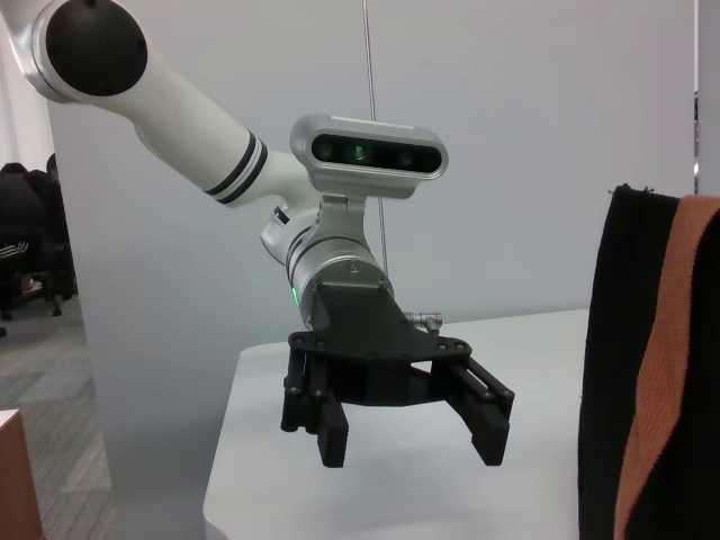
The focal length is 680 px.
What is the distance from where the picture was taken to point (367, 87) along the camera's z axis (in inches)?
33.12

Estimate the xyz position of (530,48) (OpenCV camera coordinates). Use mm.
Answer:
(203, -278, 855)

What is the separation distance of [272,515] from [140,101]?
0.941 ft

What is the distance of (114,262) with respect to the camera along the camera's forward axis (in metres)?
0.845

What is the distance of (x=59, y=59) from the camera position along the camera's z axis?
1.403 ft

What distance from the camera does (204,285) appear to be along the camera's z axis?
86.0 centimetres

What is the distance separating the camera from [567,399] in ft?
1.928

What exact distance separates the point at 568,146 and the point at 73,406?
205.4 centimetres

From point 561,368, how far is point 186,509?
530 millimetres

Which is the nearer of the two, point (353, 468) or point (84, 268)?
point (353, 468)

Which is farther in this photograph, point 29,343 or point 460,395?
point 29,343

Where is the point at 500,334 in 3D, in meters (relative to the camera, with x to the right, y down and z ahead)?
(0.155, 0.074, 0.799)

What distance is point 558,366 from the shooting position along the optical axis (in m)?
0.676

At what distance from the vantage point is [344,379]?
0.351 m

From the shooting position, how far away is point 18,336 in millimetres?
3350

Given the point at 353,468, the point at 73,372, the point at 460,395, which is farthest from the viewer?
the point at 73,372

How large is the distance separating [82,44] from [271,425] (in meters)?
0.322

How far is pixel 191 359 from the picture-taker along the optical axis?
87.1 centimetres

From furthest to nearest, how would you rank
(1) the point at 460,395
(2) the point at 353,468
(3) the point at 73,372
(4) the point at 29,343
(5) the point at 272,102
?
1. (4) the point at 29,343
2. (3) the point at 73,372
3. (5) the point at 272,102
4. (2) the point at 353,468
5. (1) the point at 460,395

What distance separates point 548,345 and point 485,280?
17.3 centimetres

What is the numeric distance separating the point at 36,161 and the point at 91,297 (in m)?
3.084

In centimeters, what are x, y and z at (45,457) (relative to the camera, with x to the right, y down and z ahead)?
(-93.2, 53.8, 199.1)

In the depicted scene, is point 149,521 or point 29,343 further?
point 29,343
